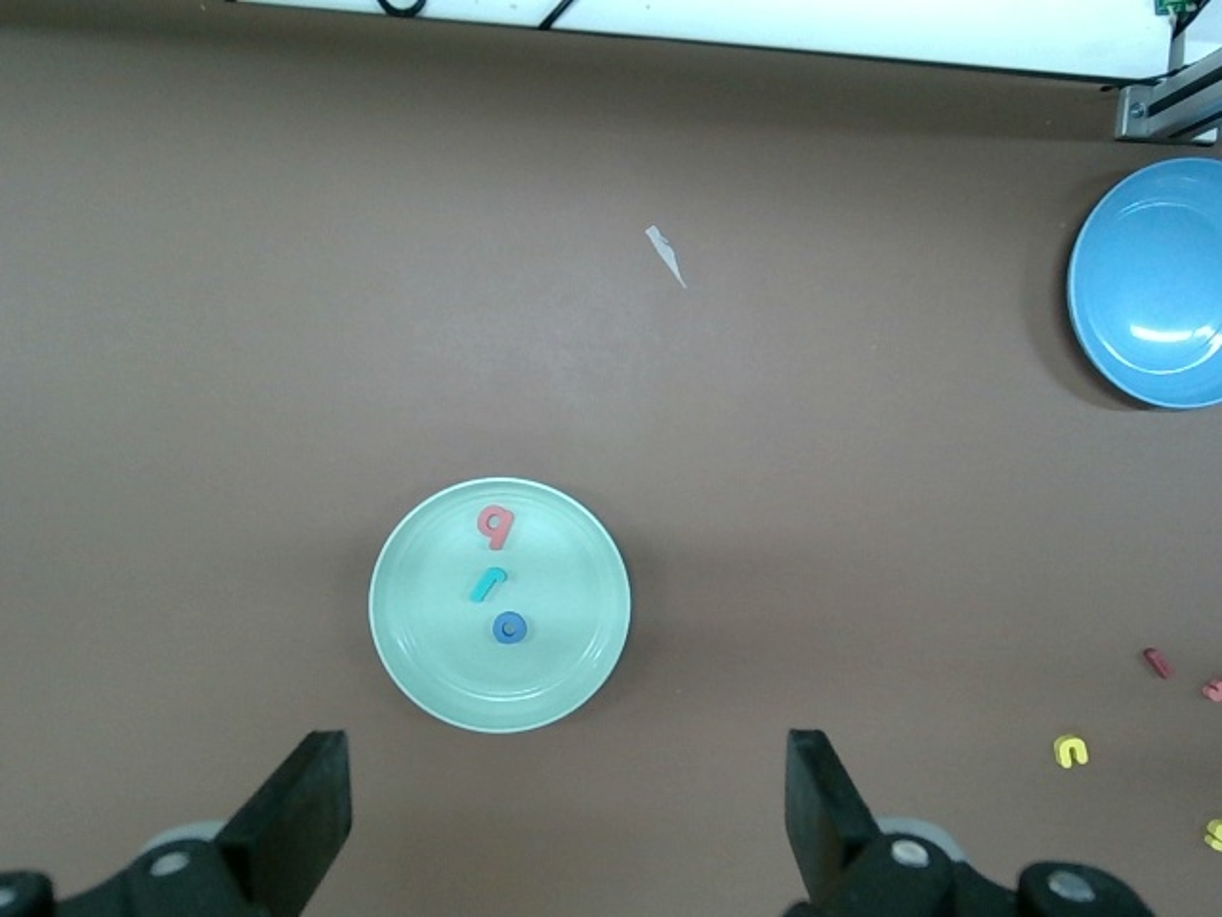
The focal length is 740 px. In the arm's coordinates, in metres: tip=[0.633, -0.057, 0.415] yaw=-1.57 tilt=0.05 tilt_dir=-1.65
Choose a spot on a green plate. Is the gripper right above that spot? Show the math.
Green plate: at (499, 591)
Going straight down, the gripper lands at: (576, 501)
Offset right in the picture ≈ -0.062 m
Offset up in the picture ≈ -0.073 m
Picture right, in the arm's axes = (cos(yaw), sin(yaw)) = (cos(-1.57), sin(-1.57)) = (0.001, -1.000)
Picture up, in the arm's axes = (-sin(yaw), cos(yaw)) = (1.000, 0.001)
Move = offset right · picture right + offset up · picture up = -0.062 · (0.001, -1.000) + (-0.073) · (1.000, 0.001) = (-0.073, 0.062) m
Target = tip + move = (0.633, -0.057) + (-0.073, 0.062) = (0.560, 0.005) m
Distance to move = √((-0.073)² + 0.062²) = 0.096 m
Lined up (within 0.02 m)? 0.096 ≥ 0.02, so no
